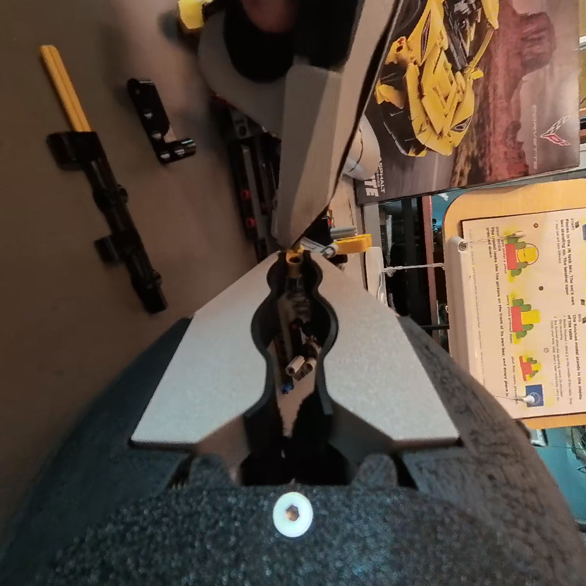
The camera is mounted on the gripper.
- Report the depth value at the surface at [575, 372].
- roughly 45.1 cm
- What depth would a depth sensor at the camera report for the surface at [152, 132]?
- roughly 13.1 cm
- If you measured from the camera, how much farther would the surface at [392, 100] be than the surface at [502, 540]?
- roughly 37.6 cm
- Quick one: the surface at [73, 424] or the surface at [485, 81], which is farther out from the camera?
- the surface at [485, 81]
